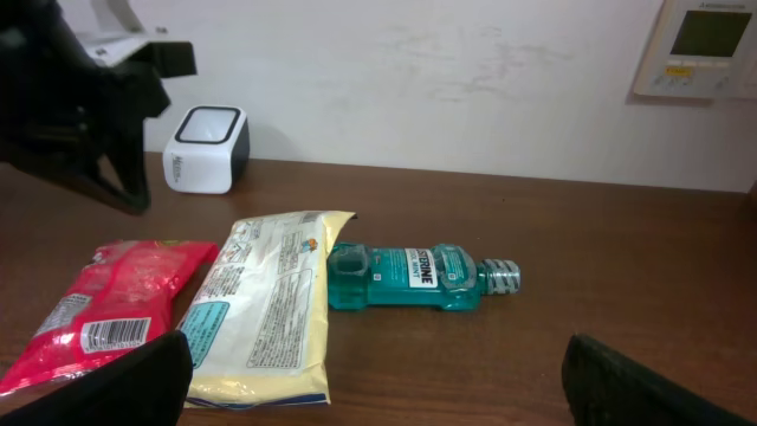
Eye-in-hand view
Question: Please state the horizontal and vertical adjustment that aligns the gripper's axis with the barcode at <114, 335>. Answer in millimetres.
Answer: Left: 182 millimetres, then down: 117 millimetres

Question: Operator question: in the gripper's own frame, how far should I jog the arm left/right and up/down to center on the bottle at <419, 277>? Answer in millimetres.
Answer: Right: 37 millimetres, then down: 119 millimetres

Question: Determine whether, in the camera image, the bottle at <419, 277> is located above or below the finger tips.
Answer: Above

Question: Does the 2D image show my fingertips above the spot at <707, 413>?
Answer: Yes

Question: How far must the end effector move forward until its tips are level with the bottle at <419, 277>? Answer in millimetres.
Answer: Approximately 208 millimetres

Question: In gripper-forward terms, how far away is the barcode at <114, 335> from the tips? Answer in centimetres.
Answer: Approximately 13.2 centimetres

